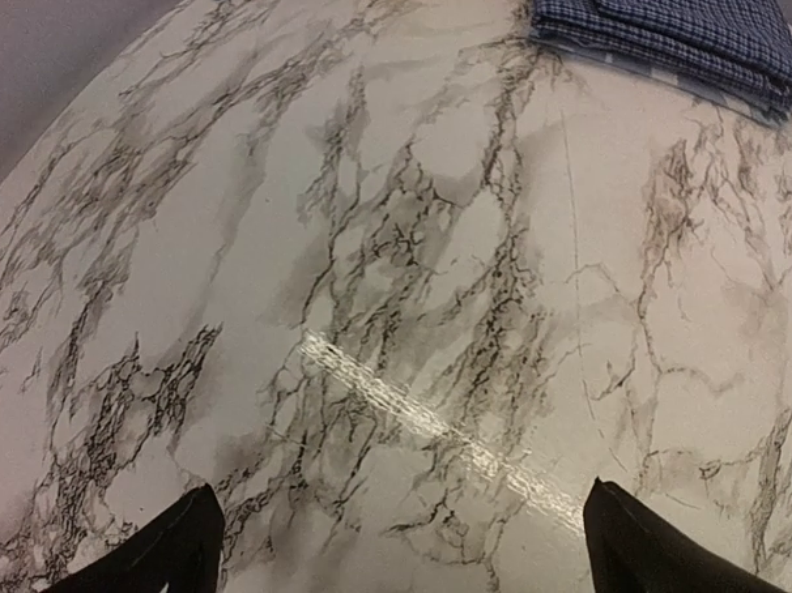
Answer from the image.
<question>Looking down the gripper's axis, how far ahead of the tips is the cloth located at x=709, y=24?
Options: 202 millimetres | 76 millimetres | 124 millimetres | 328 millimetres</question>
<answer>202 millimetres</answer>
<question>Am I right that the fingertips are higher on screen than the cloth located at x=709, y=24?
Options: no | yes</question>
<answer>no</answer>
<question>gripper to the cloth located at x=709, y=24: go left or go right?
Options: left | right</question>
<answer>right</answer>
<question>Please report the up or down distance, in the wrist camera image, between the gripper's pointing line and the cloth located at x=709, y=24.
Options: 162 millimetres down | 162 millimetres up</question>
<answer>162 millimetres up</answer>
